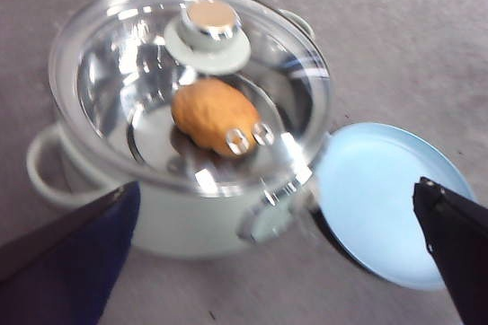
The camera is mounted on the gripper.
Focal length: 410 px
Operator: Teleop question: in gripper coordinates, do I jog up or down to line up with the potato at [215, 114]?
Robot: down
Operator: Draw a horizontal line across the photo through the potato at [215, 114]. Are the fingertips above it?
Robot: no
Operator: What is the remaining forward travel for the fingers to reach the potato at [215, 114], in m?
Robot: 0.236
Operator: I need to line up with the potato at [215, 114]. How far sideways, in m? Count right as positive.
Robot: -0.059
